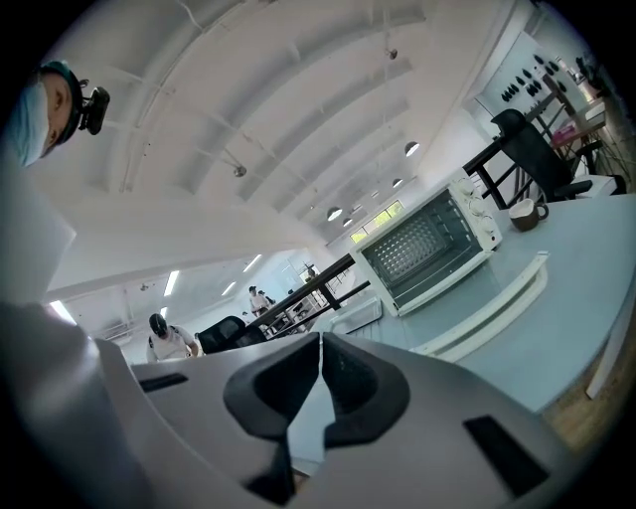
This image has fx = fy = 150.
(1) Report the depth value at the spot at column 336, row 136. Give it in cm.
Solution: 321.2 cm
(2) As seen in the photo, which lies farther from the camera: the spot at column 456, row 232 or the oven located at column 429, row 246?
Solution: The oven located at column 429, row 246
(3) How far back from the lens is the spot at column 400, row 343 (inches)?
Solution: 13.0 in
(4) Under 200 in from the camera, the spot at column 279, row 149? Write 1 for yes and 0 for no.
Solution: 1
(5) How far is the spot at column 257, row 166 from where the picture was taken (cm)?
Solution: 294.4 cm
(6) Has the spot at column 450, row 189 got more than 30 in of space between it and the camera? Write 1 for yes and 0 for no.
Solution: 0
